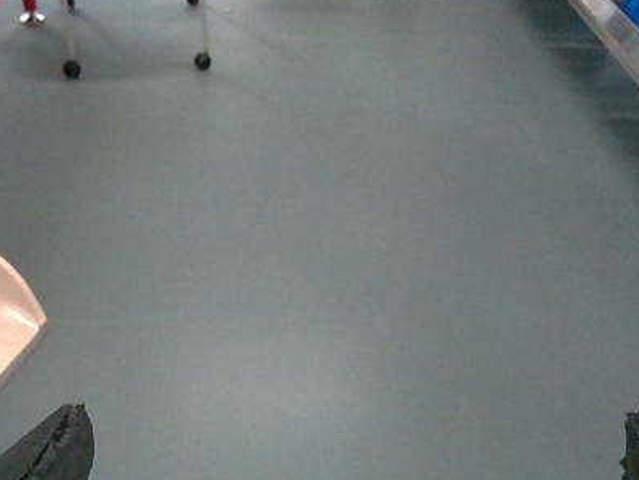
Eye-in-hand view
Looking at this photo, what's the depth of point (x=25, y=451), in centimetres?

8.2

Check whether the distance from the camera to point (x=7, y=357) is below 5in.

No.

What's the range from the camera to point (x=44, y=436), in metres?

0.085

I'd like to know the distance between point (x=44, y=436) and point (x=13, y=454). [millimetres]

4

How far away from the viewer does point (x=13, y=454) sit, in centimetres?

8.2

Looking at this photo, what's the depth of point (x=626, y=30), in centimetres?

183.3

